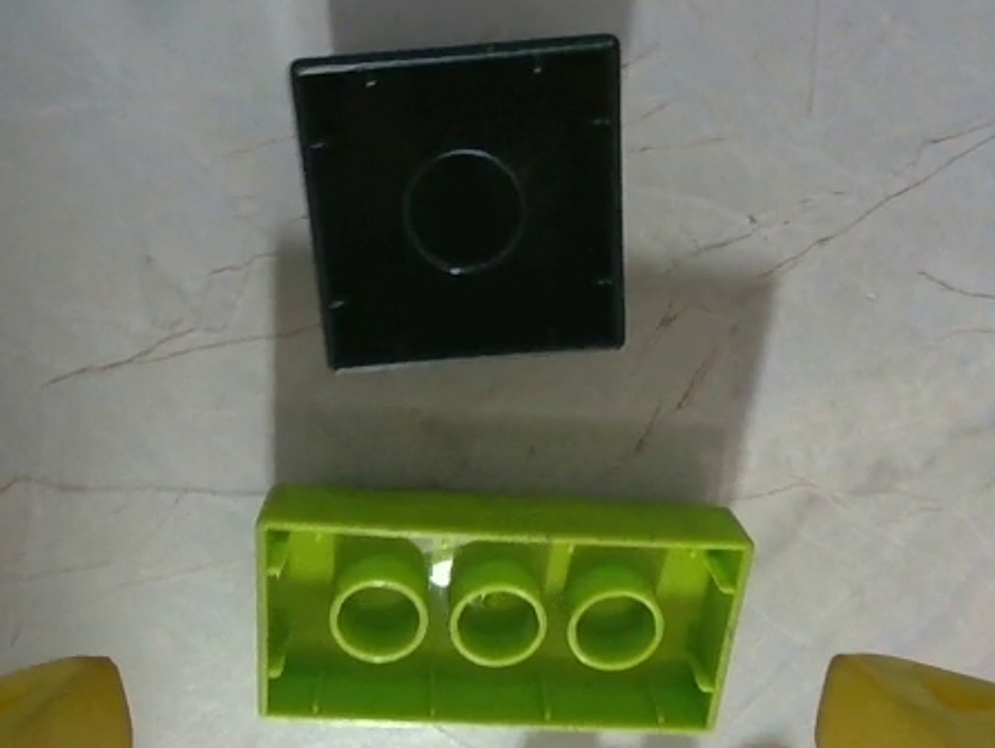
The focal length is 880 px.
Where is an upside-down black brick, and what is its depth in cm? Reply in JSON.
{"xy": [460, 202], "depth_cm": 8.9}
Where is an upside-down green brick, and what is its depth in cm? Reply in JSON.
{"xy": [503, 606], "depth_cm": 12.3}
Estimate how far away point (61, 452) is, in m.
0.12
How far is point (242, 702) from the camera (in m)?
0.14
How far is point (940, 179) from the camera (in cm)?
11.2
